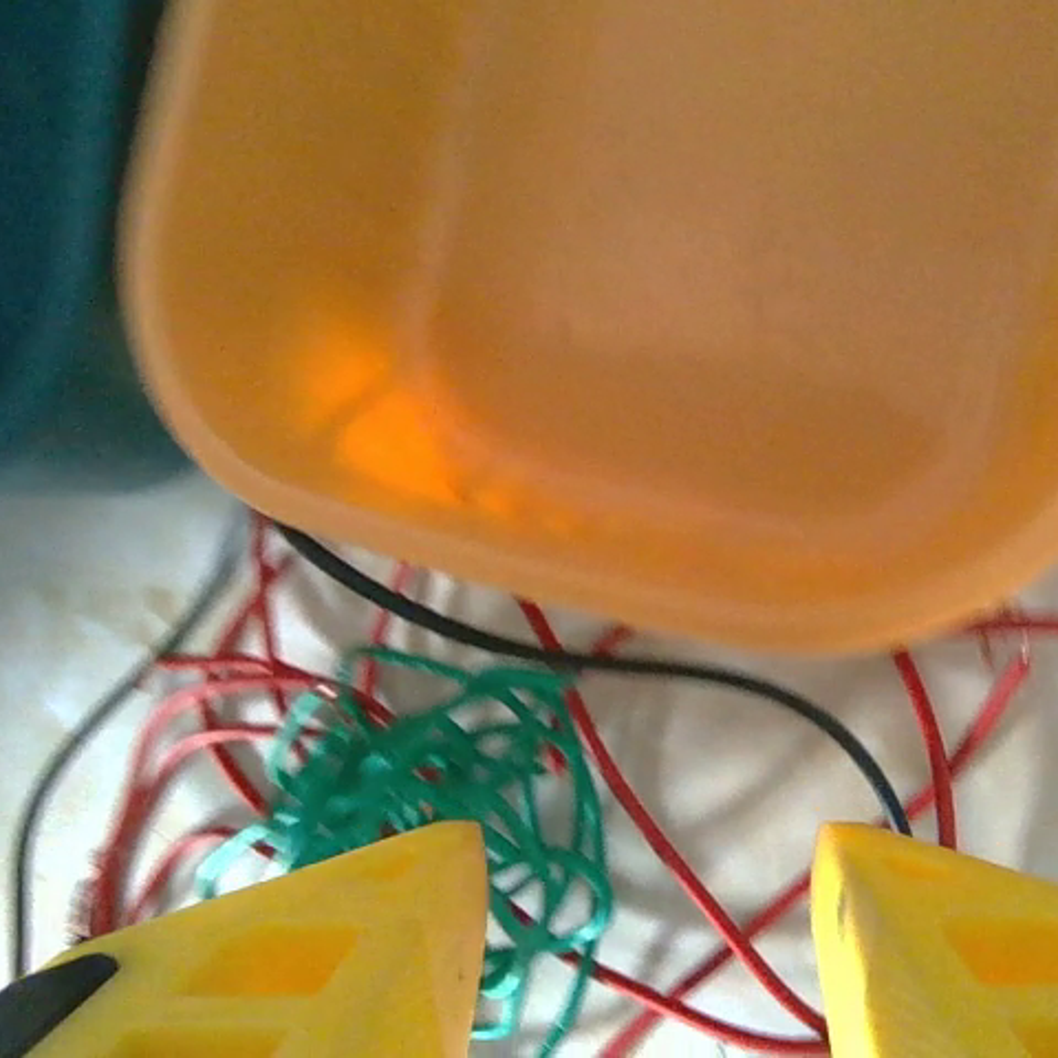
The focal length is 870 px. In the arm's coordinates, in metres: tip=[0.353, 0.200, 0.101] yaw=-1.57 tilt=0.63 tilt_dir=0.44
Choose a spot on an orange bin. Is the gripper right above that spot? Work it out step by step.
Orange bin: at (739, 320)
Where the gripper would land: (774, 759)
Error right in the picture ≈ -0.004 m
Error up in the picture ≈ 0.090 m
Picture right, in the arm's axes = (cos(yaw), sin(yaw)) = (cos(-1.57), sin(-1.57)) = (0.001, -1.000)
Picture up, in the arm's axes = (-sin(yaw), cos(yaw)) = (1.000, 0.001)
Move = error right × picture right + error up × picture up = -0.004 × (0.001, -1.000) + 0.090 × (1.000, 0.001) = (0.090, 0.004) m
New position = tip + move = (0.353, 0.200) + (0.090, 0.004) = (0.443, 0.204) m
Distance to move = √(0.090² + 0.004²) = 0.090 m
Lined up (within 0.02 m)? 0.090 ≥ 0.02, so no
